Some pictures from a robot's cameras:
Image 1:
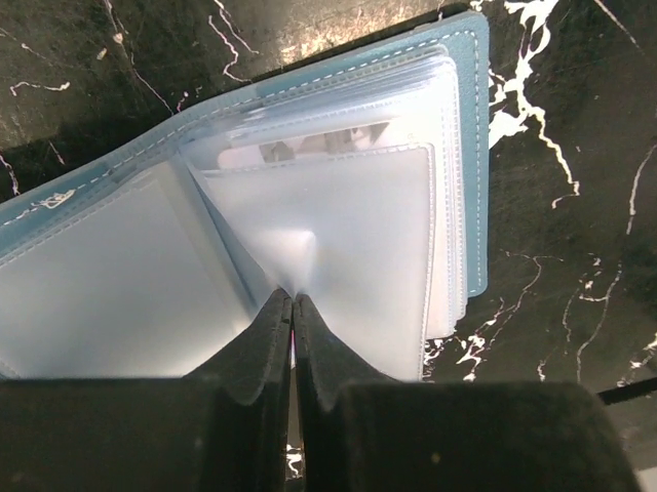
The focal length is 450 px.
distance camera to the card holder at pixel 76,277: 4.6 inches
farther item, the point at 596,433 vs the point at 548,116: the point at 548,116
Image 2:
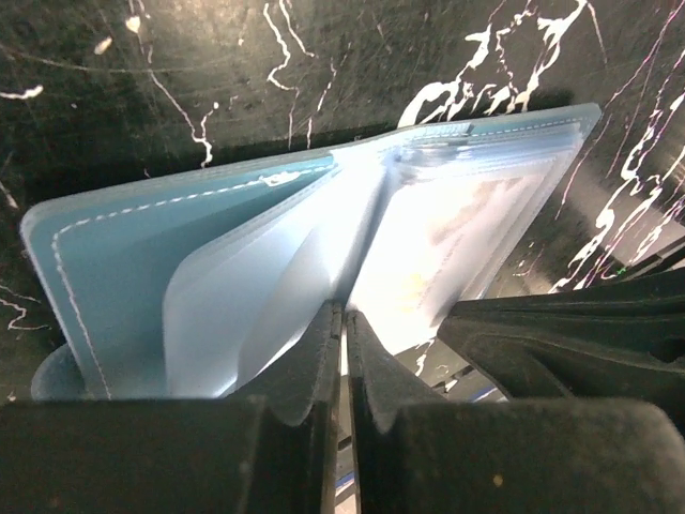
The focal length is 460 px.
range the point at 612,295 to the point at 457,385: 8.3 inches
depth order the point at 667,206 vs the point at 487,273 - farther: the point at 667,206
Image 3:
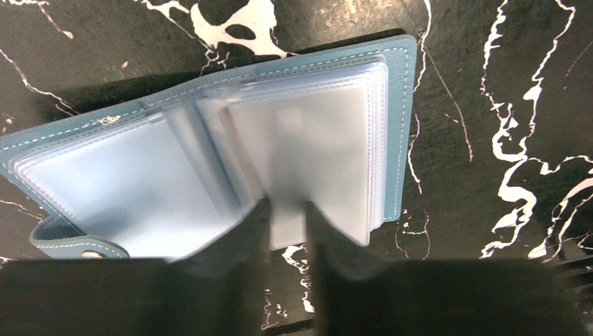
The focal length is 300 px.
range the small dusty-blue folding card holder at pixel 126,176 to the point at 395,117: 4.5 inches
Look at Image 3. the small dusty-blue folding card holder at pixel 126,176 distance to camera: 5.0 inches
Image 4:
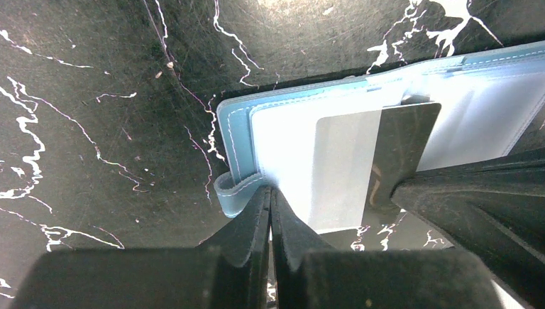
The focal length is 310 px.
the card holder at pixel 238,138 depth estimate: 4.9 inches
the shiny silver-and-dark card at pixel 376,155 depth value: 5.6 inches
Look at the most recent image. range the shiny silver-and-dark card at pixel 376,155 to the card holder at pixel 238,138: 2.6 inches
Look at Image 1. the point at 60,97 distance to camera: 4.0 inches
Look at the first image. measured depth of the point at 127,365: 5.3 inches
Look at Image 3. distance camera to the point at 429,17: 4.1 inches
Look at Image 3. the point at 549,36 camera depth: 4.5 inches
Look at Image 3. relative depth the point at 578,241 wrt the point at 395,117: 3.6 inches
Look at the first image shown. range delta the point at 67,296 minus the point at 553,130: -0.9 inches
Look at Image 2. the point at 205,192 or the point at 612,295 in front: the point at 205,192
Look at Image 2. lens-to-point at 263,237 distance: 4.3 inches
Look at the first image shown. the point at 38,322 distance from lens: 4.8 inches
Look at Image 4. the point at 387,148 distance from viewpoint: 5.6 inches
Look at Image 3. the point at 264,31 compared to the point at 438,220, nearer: the point at 264,31
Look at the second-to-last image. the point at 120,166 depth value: 4.8 inches
